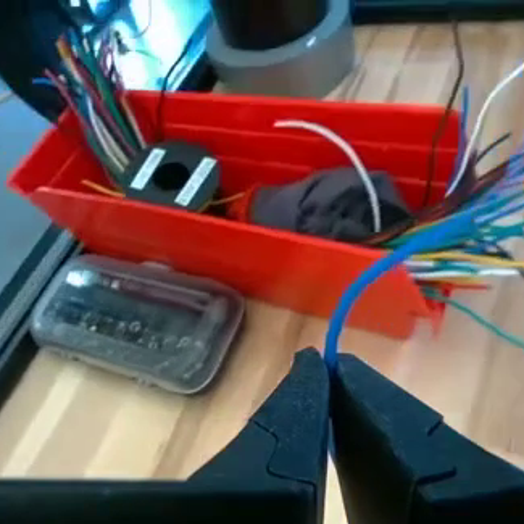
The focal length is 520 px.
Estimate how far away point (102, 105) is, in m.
0.367
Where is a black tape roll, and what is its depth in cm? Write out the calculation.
Location: (173, 176)
Edges: (129, 164), (217, 182)
Span in the image = √((217 - 129)² + (182 - 164)²) = 90 px
Real span ≈ 6.3 cm
Depth = focal length · real span / span in the image = 520 · 6.3 / 90 = 36.4 cm
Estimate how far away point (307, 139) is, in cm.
32.2
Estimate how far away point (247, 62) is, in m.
0.444
